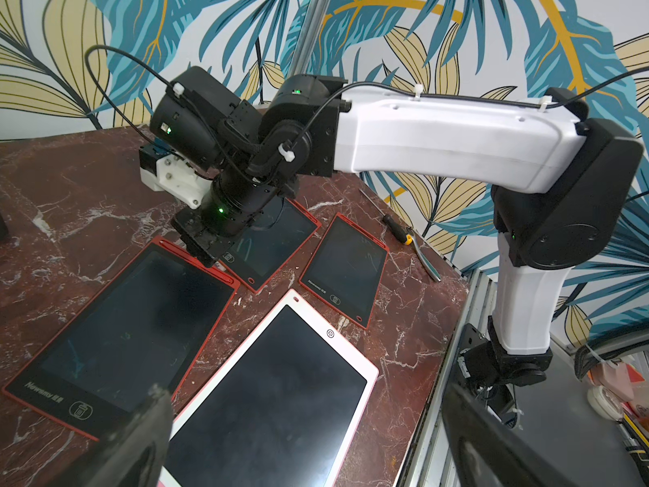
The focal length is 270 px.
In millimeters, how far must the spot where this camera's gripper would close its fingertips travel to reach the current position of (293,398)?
303

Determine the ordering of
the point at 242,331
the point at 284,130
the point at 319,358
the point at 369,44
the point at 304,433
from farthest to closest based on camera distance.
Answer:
the point at 369,44 → the point at 319,358 → the point at 242,331 → the point at 304,433 → the point at 284,130

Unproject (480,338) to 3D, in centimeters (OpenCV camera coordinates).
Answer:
(32.2, 18.4, 59.1)

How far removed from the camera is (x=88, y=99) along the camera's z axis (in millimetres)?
443

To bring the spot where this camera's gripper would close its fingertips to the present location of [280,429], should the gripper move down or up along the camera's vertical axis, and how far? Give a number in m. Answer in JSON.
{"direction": "down", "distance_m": 0.164}

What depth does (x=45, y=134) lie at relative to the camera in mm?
423

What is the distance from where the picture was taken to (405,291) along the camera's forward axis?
587 mm

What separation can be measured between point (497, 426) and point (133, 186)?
526 mm

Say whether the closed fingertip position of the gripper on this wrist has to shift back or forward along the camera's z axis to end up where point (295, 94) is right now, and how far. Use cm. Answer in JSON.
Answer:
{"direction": "forward", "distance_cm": 12.4}

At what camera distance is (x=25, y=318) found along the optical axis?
27.8 cm

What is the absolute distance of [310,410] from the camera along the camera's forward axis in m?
0.362

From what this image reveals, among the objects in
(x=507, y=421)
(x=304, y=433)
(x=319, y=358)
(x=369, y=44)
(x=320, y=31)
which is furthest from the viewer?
(x=320, y=31)

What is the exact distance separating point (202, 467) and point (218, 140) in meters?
0.312

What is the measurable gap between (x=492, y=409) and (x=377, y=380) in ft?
0.806

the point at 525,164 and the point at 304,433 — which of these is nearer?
the point at 525,164

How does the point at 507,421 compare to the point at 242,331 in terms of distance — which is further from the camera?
the point at 507,421

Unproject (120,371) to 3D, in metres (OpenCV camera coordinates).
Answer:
(-0.229, 0.134, 0.290)

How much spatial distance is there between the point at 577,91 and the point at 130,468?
76.4cm

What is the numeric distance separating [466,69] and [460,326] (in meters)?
0.515

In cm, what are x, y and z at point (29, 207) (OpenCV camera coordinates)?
(-39.9, -4.5, 34.1)

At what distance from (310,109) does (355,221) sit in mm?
450

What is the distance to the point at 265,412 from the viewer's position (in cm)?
33.5

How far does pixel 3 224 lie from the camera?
29.6cm

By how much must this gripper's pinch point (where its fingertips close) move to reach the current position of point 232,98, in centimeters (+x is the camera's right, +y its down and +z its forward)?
(-7.9, -17.6, 15.1)

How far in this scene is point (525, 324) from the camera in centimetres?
37.3

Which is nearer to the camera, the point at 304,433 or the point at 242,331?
the point at 304,433

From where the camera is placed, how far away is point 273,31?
0.673m
